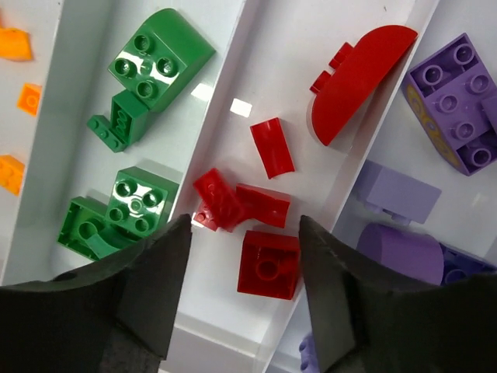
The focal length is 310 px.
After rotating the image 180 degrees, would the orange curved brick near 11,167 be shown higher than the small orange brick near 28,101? yes
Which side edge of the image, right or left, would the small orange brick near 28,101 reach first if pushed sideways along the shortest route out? left
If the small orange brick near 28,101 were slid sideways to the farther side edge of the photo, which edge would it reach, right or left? right
